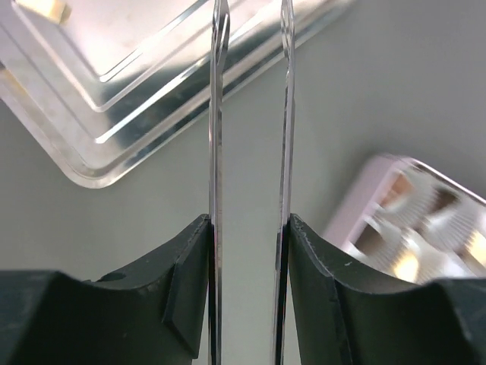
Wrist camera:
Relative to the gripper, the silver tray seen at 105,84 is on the left.
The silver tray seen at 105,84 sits 11.7 in from the camera.
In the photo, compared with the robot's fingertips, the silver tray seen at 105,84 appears higher.
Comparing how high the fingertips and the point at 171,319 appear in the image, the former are higher.
